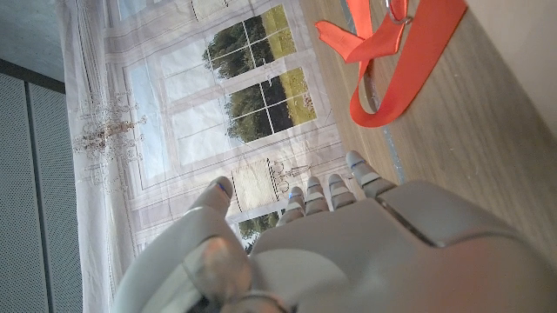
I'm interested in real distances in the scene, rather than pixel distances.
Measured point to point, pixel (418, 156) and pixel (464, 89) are 3.3 inches apart.
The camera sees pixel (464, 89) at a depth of 5.2 inches.
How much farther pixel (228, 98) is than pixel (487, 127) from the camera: 17.7 inches.
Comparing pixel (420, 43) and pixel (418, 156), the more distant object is pixel (418, 156).
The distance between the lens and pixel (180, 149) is 22.8 inches.
